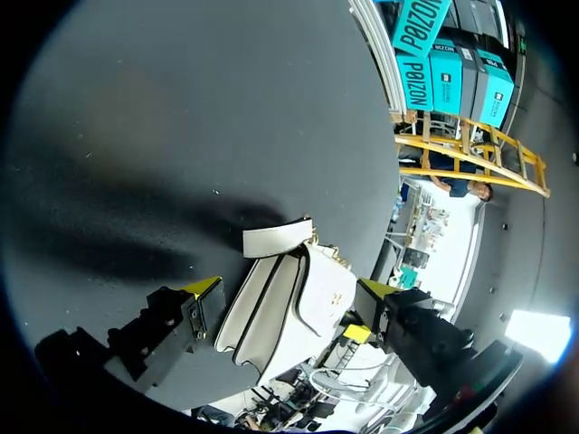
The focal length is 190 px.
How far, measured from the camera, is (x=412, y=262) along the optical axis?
153.51 inches

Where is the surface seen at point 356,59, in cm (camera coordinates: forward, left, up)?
(23.5, -11.8, 27.2)

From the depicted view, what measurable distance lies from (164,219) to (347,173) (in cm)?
25.6

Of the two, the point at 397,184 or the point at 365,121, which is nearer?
the point at 365,121

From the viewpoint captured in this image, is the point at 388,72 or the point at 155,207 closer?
the point at 155,207

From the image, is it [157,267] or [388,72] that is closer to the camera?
[157,267]

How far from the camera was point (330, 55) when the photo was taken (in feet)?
0.60

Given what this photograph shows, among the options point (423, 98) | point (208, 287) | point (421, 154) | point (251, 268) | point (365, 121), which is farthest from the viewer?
point (421, 154)

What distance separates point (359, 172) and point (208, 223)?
0.28 meters

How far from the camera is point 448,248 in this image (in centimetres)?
349.6

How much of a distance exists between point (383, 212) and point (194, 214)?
570mm

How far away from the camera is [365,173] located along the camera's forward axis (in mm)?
343

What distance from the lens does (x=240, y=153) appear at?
0.438 feet

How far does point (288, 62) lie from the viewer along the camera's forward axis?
0.14m

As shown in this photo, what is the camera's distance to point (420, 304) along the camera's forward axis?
0.211 ft

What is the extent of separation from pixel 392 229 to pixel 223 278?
5.04 m

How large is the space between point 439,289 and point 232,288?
511.6 cm

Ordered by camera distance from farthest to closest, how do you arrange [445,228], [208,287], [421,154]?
[445,228] → [421,154] → [208,287]

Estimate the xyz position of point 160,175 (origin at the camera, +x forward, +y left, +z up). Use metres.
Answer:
(0.093, 0.076, 0.023)

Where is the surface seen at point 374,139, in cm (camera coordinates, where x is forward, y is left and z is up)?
(35.4, -17.9, 16.0)

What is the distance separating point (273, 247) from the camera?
13.1cm

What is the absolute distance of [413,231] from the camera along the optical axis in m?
4.16

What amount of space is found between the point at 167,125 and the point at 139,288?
10.6 centimetres
